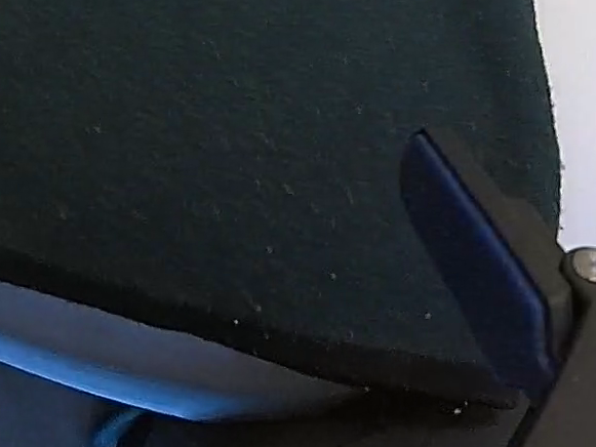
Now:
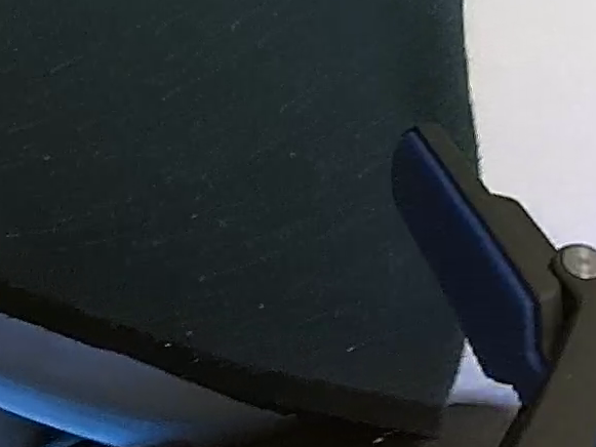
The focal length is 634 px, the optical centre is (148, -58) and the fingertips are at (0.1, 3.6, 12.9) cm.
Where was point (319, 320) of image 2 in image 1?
[393, 287]
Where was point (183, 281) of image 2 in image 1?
[247, 252]
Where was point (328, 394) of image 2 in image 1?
[403, 365]
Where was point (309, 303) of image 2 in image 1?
[382, 270]
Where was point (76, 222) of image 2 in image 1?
[127, 195]
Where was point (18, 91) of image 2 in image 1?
[56, 59]
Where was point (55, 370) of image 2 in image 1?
[114, 348]
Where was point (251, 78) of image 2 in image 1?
[307, 30]
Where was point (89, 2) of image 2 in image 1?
out of view
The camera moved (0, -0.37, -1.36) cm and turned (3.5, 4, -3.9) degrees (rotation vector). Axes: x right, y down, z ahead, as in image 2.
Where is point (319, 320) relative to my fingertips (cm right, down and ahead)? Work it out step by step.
In image 1: (393, 287)
Lens distortion: too large to triangulate
Depth by eye ≈ 15.5 cm
Right of the camera ≈ 4.9 cm
Down from the camera ≈ 11.0 cm
Offset = (right, down, depth) − fingertips = (4.9, 11.0, 15.5) − (0.1, 3.6, 12.9) = (4.8, 7.4, 2.6) cm
Between the fingers? no
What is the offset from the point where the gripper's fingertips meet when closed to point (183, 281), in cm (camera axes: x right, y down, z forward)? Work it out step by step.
In image 1: (247, 252)
Lens distortion: too large to triangulate
Depth by eye ≈ 15.8 cm
Right of the camera ≈ 1.0 cm
Down from the camera ≈ 9.4 cm
Offset = (right, down, depth) − fingertips = (1.0, 9.4, 15.8) − (0.1, 3.6, 12.9) = (0.9, 5.8, 2.9) cm
Between the fingers? no
